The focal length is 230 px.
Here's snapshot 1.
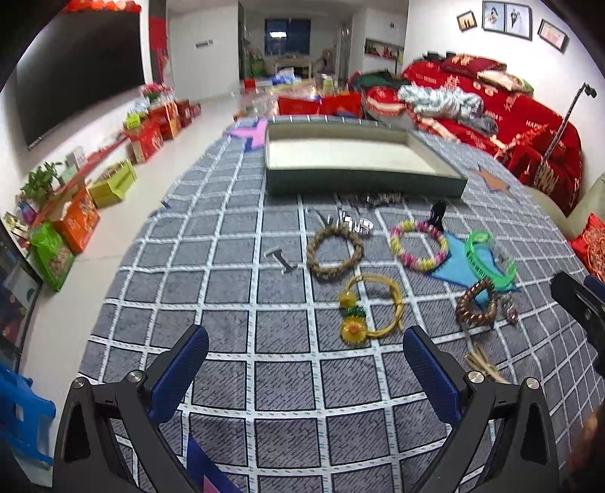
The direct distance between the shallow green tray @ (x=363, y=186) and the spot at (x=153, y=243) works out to 25 centimetres.
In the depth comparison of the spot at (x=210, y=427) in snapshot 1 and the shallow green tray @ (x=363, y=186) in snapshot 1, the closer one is the spot at (x=210, y=427) in snapshot 1.
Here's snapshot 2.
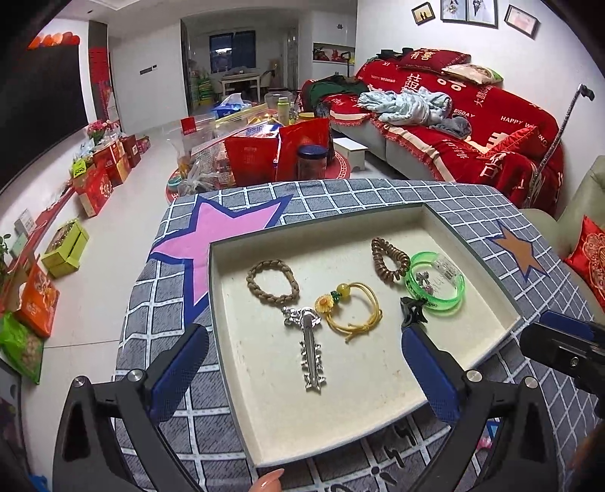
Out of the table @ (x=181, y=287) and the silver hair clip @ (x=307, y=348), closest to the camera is the silver hair clip.
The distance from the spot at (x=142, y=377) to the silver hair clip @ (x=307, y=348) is 14 centimetres.
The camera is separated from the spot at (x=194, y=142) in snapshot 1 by 188 centimetres.
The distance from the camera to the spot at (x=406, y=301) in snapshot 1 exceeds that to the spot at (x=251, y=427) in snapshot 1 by 6 centimetres.
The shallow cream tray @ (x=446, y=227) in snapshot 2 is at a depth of 27 centimetres.
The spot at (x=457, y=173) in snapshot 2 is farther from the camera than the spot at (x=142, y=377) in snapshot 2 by 83 centimetres.
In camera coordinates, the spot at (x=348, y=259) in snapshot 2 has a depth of 26 centimetres.
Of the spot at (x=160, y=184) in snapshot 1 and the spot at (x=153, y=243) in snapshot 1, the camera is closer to the spot at (x=153, y=243) in snapshot 1.
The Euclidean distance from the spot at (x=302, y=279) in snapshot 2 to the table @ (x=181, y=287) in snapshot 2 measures 13 centimetres.
